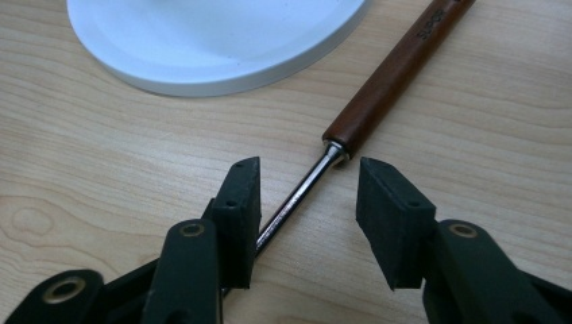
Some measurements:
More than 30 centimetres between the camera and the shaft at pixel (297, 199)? no
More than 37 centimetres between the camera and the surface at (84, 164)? no
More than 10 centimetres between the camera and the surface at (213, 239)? no
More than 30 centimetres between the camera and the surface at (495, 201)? no
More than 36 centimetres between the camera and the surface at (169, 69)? no
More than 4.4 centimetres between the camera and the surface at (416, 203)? yes
